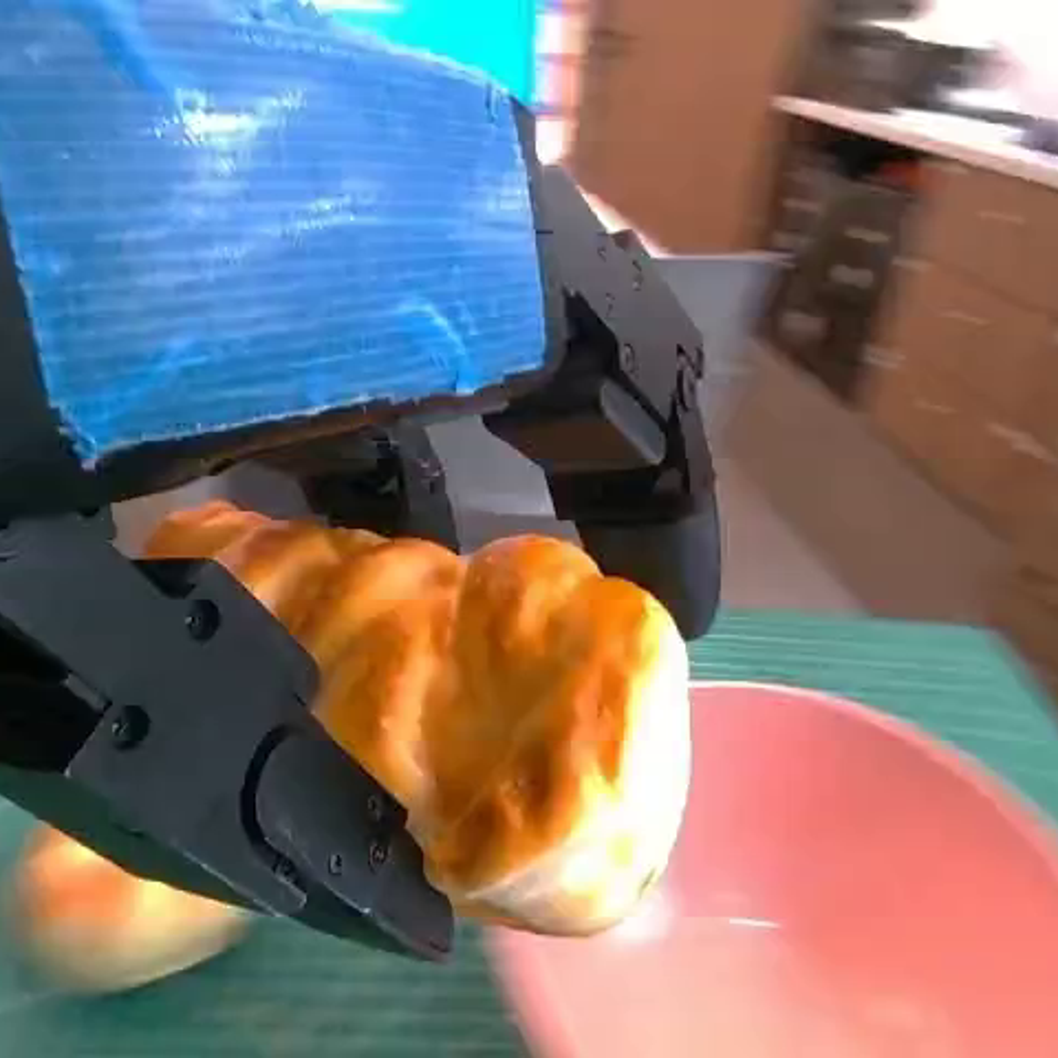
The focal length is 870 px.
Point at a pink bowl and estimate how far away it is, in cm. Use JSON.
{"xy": [865, 902], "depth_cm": 32.2}
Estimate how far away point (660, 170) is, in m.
2.66
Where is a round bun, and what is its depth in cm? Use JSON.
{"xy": [100, 926], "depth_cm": 27.4}
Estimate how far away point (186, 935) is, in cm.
28.5
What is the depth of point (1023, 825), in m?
0.29
